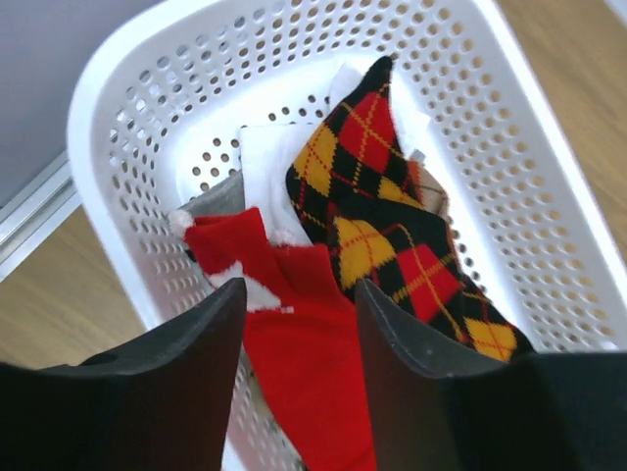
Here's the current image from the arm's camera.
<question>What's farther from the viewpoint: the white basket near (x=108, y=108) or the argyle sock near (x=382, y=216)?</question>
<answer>The argyle sock.</answer>
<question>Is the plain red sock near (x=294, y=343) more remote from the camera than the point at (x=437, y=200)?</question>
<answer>No.</answer>
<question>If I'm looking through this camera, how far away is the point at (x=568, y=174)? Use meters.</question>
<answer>0.217m.</answer>
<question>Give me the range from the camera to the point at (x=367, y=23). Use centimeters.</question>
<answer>24.0cm.</answer>
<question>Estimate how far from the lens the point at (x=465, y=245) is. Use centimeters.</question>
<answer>28.5cm.</answer>
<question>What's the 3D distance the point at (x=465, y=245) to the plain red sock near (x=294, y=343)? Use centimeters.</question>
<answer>14.9cm.</answer>
